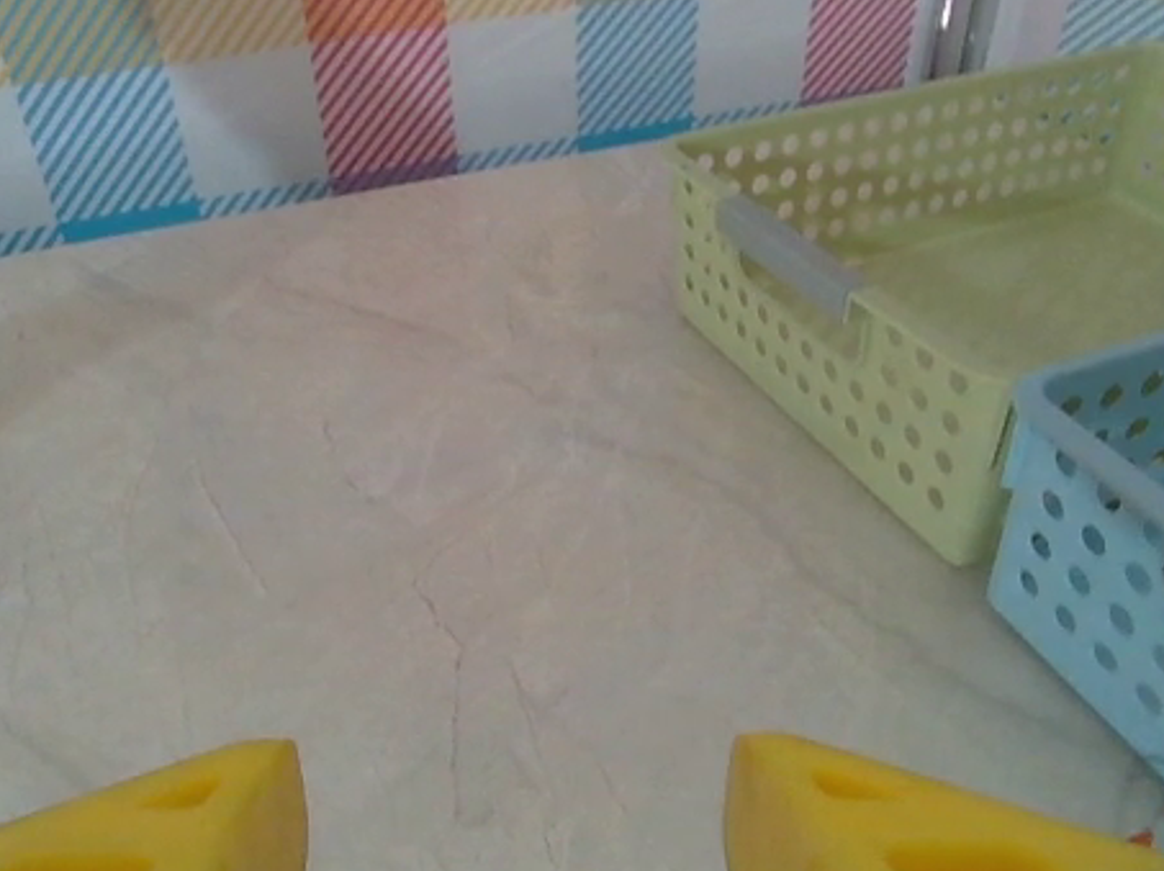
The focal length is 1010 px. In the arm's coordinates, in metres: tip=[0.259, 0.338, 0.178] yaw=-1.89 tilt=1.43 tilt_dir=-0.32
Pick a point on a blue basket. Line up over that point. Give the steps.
Blue basket: at (1162, 571)
Spot straight below the gripper: below the image
Offset right in the image: about 0.148 m
Offset up in the image: about 0.111 m
Image right, in the arm's axes = (cos(yaw), sin(yaw)) = (cos(-1.89), sin(-1.89)) = (-0.314, -0.949)
Image up, in the arm's axes = (-sin(yaw), cos(yaw)) = (0.949, -0.314)
Move = offset right * image right + offset up * image up = 0.148 * (-0.314, -0.949) + 0.111 * (0.949, -0.314) = (0.059, -0.175) m
Goal = tip + move = (0.259, 0.338) + (0.059, -0.175) = (0.318, 0.163) m
Length of the move = sqrt(0.059^2 + (-0.175)^2) = 0.185 m
Already lined up (within 0.02 m)? 0.185 >= 0.02, so no
